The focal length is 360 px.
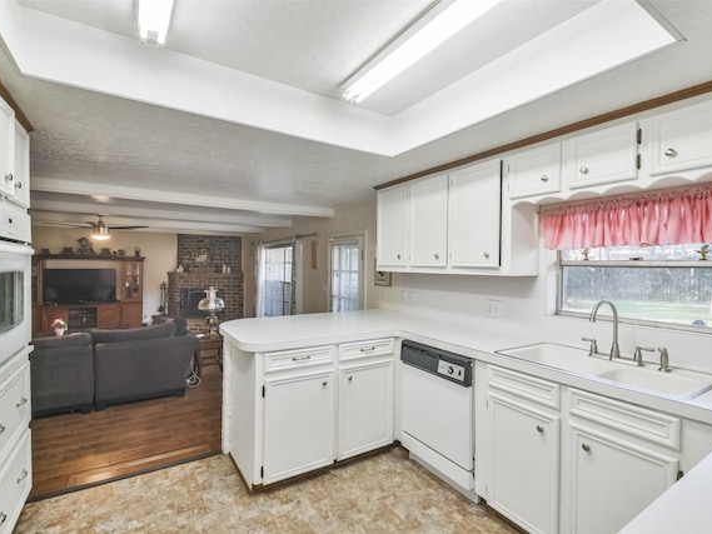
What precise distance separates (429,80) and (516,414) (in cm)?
179

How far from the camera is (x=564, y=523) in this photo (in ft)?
5.60

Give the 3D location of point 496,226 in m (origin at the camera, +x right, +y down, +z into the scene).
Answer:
(0.89, -0.26, 2.34)

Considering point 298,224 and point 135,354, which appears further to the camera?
point 298,224

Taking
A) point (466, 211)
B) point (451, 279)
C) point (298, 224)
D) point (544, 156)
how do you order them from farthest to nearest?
point (298, 224)
point (451, 279)
point (466, 211)
point (544, 156)

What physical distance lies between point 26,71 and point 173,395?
3351 millimetres

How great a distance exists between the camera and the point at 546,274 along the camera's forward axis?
236 cm

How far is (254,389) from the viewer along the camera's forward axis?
2.17 metres

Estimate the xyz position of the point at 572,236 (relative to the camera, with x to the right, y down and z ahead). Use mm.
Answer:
(1285, -179, 2196)

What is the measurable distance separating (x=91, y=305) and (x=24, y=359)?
21.1 ft

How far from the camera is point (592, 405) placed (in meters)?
1.61

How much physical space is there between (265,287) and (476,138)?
5960 mm

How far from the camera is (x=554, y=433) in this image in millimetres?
1740

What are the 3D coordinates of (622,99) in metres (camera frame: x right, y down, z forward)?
(1.19, -0.75, 1.65)

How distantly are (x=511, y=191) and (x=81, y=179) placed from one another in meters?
3.56

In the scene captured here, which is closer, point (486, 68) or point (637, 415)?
point (637, 415)

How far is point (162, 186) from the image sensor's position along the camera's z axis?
350cm

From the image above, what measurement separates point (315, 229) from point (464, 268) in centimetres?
291

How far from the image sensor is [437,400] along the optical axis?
236 centimetres

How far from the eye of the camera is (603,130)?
1.82 meters

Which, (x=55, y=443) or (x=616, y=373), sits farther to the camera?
(x=55, y=443)

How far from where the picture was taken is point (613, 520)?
1.54 meters

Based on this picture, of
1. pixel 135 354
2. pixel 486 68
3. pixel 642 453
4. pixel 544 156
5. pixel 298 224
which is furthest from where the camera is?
pixel 298 224
